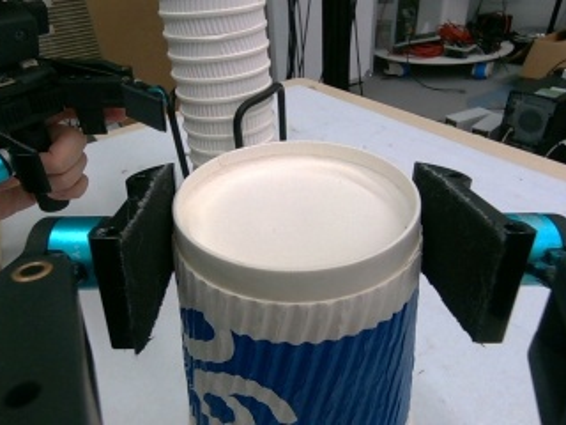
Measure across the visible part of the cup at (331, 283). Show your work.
True span: about 5.5 cm
Edge pixels: (177, 283), (418, 283)
Span in pixels = 418 - 177 = 241 px
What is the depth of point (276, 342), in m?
0.077
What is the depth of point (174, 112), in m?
0.318
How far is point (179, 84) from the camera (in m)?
0.295
